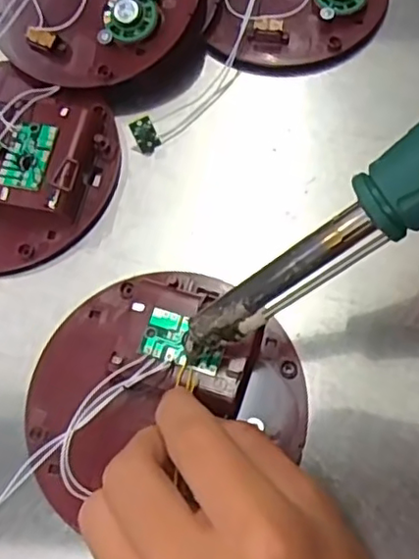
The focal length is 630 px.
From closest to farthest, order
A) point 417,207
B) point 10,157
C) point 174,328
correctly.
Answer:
point 417,207 < point 174,328 < point 10,157

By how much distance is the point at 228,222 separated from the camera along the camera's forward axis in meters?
0.32

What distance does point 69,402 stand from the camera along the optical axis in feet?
0.95

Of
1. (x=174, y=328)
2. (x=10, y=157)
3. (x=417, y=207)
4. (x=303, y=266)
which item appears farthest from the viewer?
(x=10, y=157)

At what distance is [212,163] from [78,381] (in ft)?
0.42

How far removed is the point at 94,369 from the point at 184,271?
2.44 inches

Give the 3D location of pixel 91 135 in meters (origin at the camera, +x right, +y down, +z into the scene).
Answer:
(-0.059, -0.072, 0.319)

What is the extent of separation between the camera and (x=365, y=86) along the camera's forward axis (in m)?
0.34

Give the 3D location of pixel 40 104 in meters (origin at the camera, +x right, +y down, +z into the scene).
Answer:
(-0.086, -0.090, 0.327)

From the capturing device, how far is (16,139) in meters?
0.32

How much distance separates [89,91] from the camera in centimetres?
33.8

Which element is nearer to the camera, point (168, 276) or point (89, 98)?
point (168, 276)

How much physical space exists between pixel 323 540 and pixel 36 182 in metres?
0.20

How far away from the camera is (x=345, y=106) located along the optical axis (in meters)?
0.34

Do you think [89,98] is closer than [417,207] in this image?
No

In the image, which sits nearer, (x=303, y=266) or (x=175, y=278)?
(x=303, y=266)

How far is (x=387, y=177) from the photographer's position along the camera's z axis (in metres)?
0.20

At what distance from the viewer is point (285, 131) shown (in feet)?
1.10

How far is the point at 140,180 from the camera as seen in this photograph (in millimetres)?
334

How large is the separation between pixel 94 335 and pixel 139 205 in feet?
0.24

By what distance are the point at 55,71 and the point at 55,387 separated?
166 mm

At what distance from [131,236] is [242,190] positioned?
0.06m

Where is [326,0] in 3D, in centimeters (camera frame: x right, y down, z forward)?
(6.6, -15.7, 34.6)
